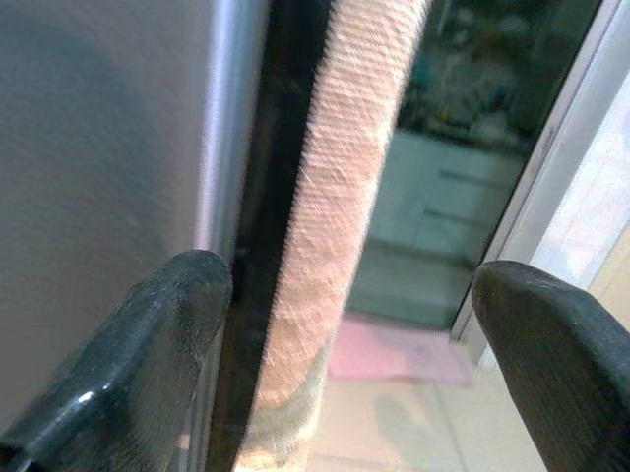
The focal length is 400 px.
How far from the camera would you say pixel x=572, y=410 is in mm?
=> 66mm
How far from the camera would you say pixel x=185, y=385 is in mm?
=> 79mm
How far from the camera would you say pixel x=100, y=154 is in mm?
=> 95mm
